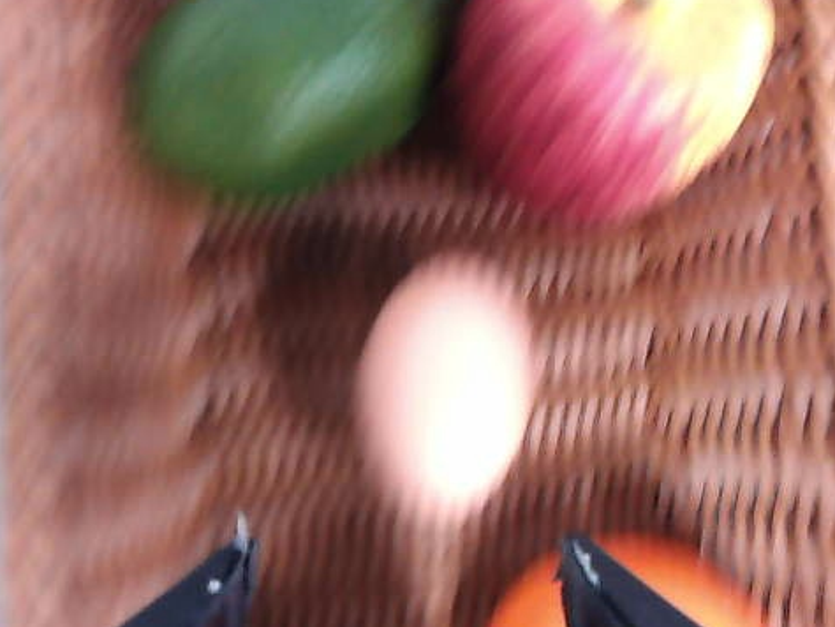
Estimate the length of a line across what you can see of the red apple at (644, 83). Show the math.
Real size ≈ 7.0 cm
Edge pixels: (453, 83), (758, 83)
Size in the image = 758 − 453 = 305 px
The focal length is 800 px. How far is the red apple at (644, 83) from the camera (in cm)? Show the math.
Depth = focal length × real size / size in the image = 800 × 7.0 / 305 = 18.4 cm
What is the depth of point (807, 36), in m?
0.197
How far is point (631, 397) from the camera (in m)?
0.236
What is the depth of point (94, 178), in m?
0.178
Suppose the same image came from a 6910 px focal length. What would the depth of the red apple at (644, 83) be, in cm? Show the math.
Depth = focal length × real size / size in the image = 6910 × 7.0 / 305 = 158.6 cm
